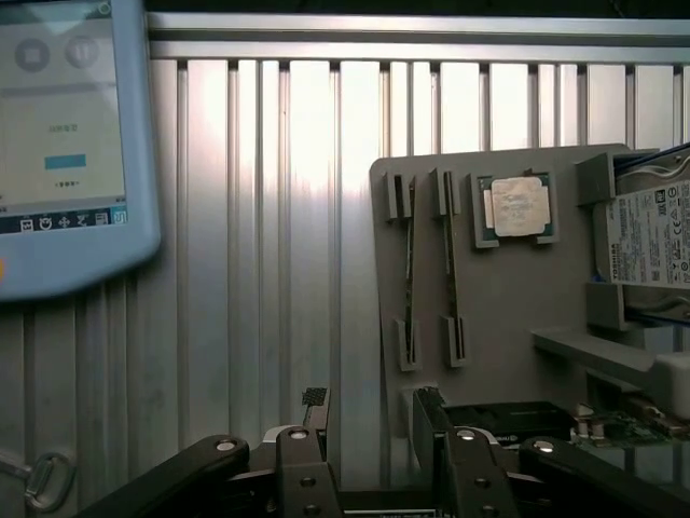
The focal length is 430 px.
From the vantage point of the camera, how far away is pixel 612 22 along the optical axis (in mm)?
342

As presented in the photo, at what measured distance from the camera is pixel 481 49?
0.338 metres

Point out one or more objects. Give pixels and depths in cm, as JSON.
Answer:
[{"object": "grey holder", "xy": [518, 325], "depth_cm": 32.8}]

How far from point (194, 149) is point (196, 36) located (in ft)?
0.302

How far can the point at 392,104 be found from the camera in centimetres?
33.7

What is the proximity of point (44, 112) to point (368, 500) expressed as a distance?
0.368 m

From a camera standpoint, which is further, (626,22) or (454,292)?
(626,22)

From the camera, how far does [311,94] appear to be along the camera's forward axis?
0.335 metres

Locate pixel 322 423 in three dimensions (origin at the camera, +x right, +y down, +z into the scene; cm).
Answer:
(-0.6, 4.3, 11.5)

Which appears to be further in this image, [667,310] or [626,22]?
[626,22]

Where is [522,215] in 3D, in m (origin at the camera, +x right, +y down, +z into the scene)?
(0.133, -0.037, 0.316)

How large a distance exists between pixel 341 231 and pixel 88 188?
7.25 inches

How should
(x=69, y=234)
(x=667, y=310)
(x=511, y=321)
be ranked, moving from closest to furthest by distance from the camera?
(x=667, y=310) < (x=69, y=234) < (x=511, y=321)

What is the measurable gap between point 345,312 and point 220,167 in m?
0.149

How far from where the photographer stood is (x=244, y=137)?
1.092 ft

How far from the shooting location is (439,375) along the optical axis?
326mm

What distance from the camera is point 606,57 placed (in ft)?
1.118

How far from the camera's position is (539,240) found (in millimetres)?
319
